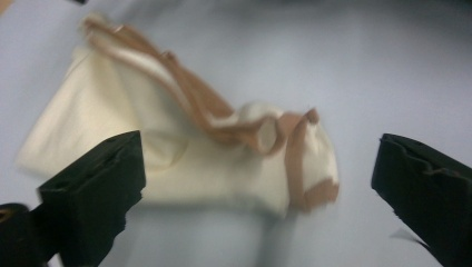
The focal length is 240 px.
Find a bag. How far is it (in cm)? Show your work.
Location: (184, 167)
Edges: (59, 89), (320, 206)
Size in pixels = √((320 - 59)² + (206 - 89)²) = 286 px
Actual size ≈ 21.2 cm
Distance = focal length × actual size / size in pixels = 240 × 21.2 / 286 = 17.8 cm
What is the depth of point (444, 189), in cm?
6.3
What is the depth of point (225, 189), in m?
0.169
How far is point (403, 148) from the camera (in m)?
0.076
